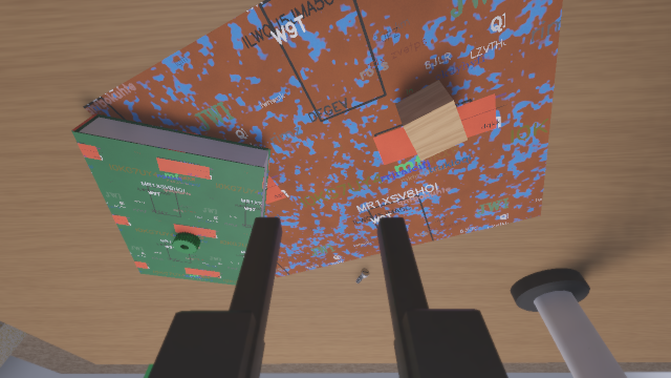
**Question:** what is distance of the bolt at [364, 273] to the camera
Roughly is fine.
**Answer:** 35 cm

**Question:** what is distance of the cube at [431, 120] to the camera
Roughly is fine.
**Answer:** 18 cm

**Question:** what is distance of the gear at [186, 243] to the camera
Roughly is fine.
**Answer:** 26 cm

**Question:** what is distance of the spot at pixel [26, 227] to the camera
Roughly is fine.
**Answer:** 31 cm

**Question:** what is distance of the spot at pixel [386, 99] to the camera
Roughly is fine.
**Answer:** 20 cm

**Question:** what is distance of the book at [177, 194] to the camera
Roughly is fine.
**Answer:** 23 cm

